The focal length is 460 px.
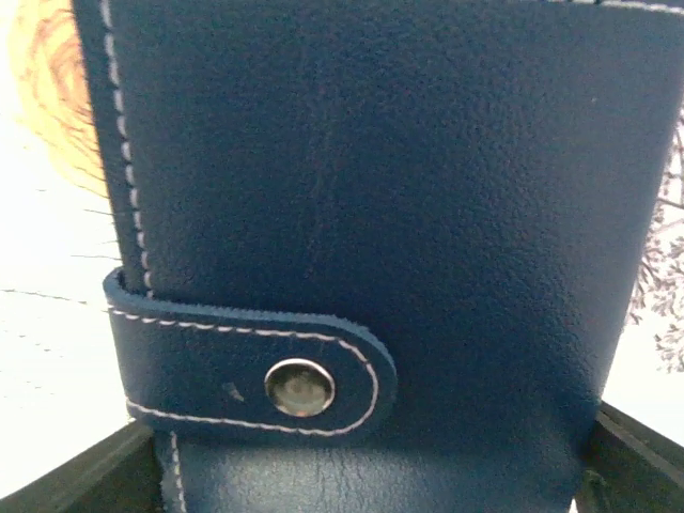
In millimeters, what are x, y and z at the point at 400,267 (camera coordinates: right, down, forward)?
(8, 2, 63)

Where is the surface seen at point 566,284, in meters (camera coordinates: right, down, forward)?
(0.032, 0.004, 0.064)

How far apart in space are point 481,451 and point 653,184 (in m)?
0.049

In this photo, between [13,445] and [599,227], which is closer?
[599,227]

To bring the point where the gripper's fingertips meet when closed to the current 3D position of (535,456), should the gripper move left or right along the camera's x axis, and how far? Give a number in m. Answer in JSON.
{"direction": "right", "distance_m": 0.024}

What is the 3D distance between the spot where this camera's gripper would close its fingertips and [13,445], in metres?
0.079

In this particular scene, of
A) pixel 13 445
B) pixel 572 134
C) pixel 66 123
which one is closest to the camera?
pixel 572 134

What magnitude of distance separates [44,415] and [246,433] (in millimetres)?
54

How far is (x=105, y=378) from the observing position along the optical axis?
94mm

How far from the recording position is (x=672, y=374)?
0.087 metres

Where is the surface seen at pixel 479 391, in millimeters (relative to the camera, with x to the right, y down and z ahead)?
(21, 21, 70)

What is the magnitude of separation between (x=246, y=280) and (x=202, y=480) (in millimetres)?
38

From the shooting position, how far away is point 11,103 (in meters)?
0.076

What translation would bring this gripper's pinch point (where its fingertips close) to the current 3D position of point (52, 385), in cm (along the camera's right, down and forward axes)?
(-6.7, -0.9, 0.1)

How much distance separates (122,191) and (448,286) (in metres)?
0.046

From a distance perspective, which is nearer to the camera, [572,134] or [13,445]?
[572,134]

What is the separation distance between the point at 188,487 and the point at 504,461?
0.176 ft

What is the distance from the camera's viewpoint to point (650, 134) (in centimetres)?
5.8

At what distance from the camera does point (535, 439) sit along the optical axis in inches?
2.91

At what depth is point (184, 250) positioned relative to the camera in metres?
0.064

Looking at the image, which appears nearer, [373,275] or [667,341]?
[373,275]

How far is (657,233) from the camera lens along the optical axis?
7.7 cm

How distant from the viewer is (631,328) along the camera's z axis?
84 mm

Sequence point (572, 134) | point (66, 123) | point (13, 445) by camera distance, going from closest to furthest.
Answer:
point (572, 134), point (66, 123), point (13, 445)

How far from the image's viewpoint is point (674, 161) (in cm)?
7.3
